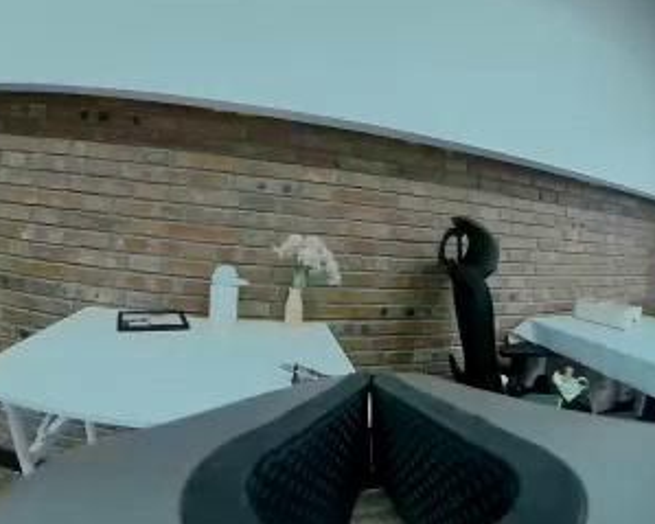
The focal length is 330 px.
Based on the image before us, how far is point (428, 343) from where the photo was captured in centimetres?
122.7

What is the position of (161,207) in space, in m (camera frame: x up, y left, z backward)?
(0.162, 0.529, -0.992)

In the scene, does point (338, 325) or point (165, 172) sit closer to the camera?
point (165, 172)

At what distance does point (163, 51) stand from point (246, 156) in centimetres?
41.1

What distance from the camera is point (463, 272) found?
85.0 centimetres

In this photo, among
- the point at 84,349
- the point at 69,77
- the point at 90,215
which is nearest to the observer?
the point at 84,349

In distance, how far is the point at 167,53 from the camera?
80.6cm

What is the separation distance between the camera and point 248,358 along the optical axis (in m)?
0.780

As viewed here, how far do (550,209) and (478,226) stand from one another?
0.797 metres

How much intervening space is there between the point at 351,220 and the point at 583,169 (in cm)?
107.3

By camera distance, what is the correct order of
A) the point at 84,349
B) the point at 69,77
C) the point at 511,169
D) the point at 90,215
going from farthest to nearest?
the point at 511,169, the point at 90,215, the point at 69,77, the point at 84,349

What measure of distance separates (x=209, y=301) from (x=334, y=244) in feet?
1.470

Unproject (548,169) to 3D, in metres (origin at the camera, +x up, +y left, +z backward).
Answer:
(0.370, -0.931, -1.171)

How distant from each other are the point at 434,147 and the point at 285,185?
0.581m

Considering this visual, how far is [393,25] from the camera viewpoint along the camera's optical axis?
924mm

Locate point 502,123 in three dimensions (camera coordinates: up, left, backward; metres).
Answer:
(0.505, -0.649, -1.050)

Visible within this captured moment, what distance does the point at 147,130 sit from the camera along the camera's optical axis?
95.4 cm

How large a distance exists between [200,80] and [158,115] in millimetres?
219

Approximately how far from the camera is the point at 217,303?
3.166ft

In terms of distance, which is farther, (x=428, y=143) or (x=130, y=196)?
(x=428, y=143)

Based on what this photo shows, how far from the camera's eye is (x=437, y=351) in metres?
1.239

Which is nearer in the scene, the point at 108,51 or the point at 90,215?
the point at 108,51

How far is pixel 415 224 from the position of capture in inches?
46.07
